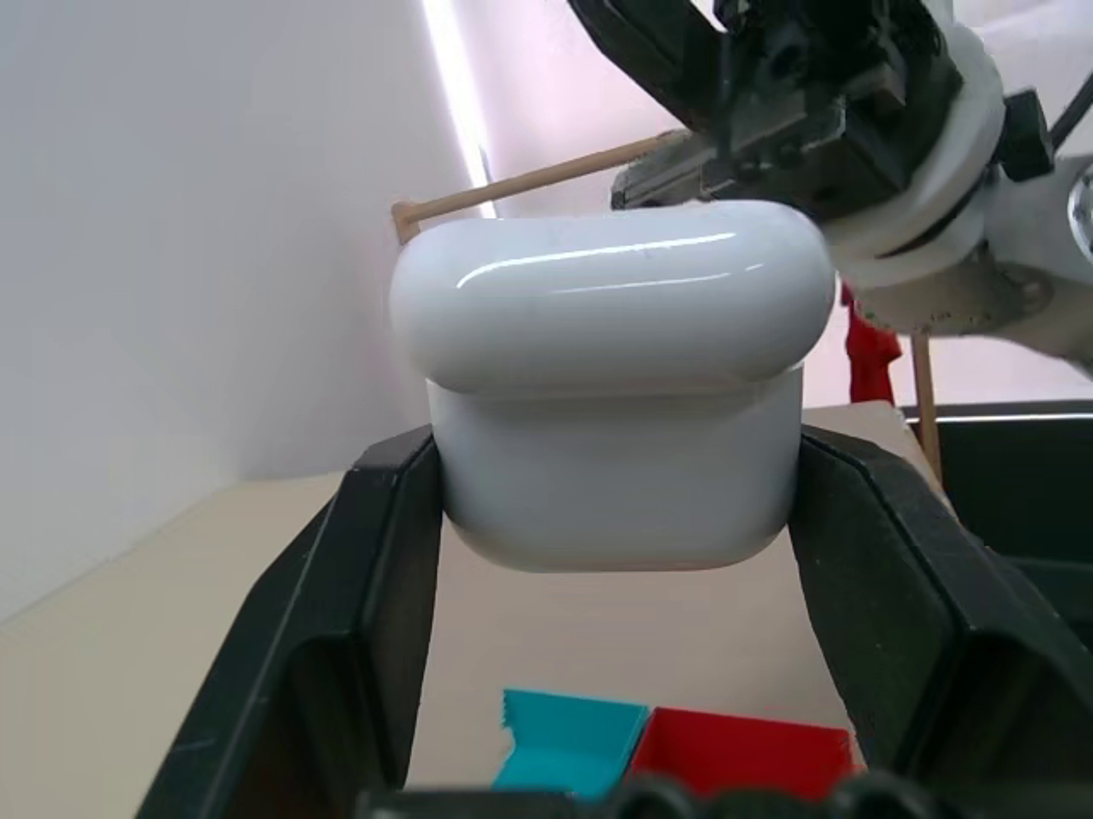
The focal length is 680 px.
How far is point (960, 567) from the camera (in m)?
0.062
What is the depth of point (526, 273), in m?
0.076
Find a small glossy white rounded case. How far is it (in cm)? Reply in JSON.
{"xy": [607, 384], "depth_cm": 7.9}
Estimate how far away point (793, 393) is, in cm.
8.6
